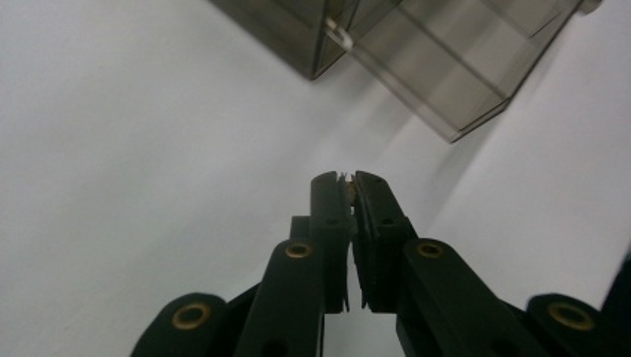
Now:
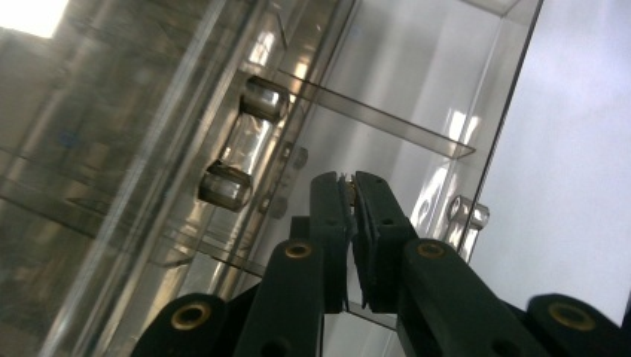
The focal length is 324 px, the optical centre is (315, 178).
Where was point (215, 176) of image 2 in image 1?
moved
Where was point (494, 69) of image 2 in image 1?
out of view
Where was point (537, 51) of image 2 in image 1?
out of view
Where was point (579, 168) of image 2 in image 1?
out of view
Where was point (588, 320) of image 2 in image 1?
on the gripper
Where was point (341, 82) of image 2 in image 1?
out of view
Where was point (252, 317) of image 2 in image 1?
on the gripper
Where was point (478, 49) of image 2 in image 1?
out of view
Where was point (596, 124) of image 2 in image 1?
out of view
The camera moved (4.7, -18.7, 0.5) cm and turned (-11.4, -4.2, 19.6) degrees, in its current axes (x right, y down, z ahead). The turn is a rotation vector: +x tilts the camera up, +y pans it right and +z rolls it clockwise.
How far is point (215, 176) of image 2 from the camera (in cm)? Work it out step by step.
Same point in image 1: it moved, so can't triangulate
Depth by eye ≈ 8.3 cm
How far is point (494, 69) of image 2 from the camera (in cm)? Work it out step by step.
Same point in image 1: out of view, so can't triangulate
Depth by eye ≈ 18.0 cm
